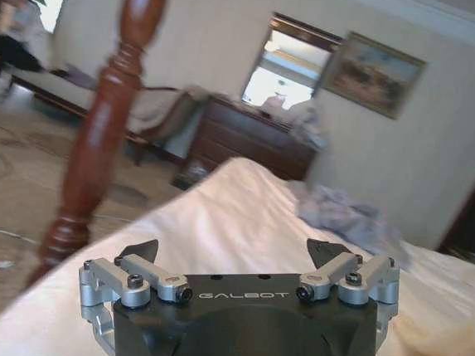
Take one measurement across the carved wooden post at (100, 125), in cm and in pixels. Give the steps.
Real size ≈ 7.3 cm
Edges: (85, 121), (123, 133)
Apparent size = √((123 − 85)² + (133 − 121)²) = 40 px
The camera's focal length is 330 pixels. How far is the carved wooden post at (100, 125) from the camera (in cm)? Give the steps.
Distance = focal length × real size / apparent size = 330 × 7.3 / 40 = 60.2 cm
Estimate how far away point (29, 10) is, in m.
2.882
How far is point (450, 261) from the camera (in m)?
1.449
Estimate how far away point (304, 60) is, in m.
3.301
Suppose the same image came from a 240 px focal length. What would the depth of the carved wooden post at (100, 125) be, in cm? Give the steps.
Distance = focal length × real size / apparent size = 240 × 7.3 / 40 = 43.8 cm
